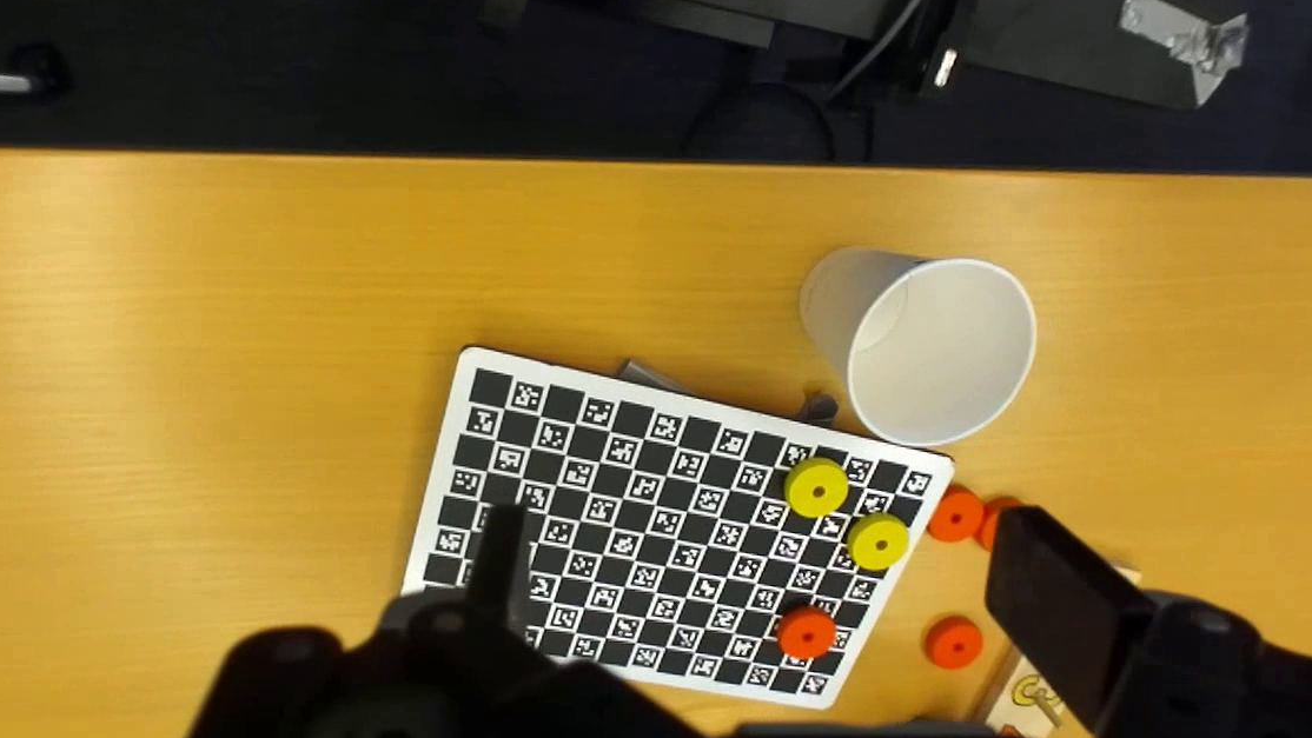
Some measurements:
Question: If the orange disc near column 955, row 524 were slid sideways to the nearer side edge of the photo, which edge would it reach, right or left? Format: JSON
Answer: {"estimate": "right"}

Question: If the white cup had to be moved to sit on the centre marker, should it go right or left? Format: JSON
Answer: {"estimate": "left"}

